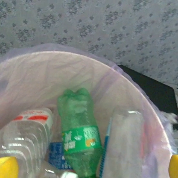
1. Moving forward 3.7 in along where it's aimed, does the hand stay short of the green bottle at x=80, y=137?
Yes.
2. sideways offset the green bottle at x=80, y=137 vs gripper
17 mm left.
